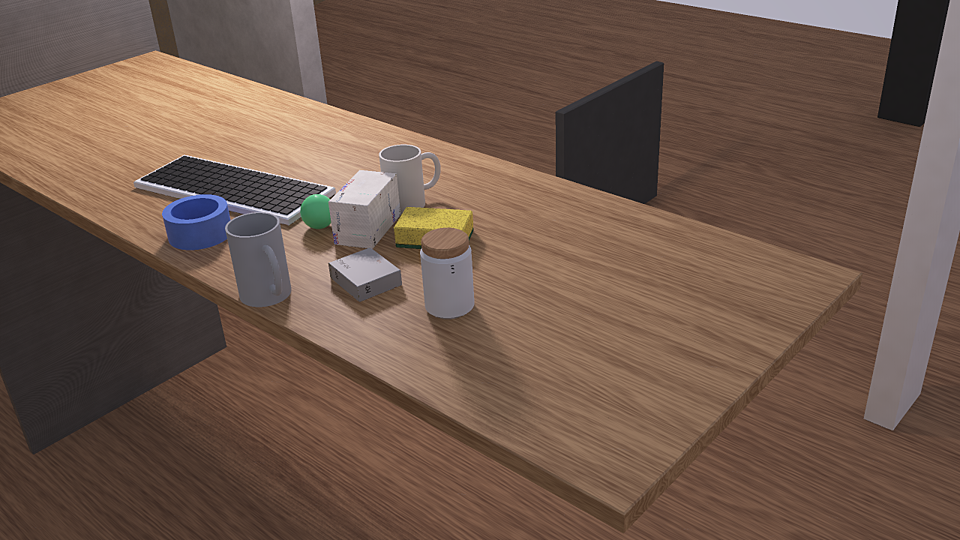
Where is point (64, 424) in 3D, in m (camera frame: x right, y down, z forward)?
(-1.134, 0.421, 2.583)

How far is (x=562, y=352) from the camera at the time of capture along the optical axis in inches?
48.16

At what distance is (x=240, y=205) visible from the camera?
1.609 m

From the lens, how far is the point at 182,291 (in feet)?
8.993

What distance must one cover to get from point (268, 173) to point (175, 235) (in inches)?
10.40

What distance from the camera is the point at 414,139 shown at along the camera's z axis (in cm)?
185.3

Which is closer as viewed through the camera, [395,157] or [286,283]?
[286,283]

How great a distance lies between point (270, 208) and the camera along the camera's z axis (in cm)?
158.5

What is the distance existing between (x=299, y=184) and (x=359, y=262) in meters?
0.331

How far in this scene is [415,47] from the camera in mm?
5445

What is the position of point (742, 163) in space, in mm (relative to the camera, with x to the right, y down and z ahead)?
(1082, -441, 3901)

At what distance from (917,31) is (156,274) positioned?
3.210m

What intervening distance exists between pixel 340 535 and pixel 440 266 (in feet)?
3.942

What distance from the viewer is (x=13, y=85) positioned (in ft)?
7.210

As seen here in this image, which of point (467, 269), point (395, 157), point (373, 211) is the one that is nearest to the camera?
point (467, 269)

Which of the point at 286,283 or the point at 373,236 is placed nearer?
the point at 286,283

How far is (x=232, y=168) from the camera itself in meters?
1.735
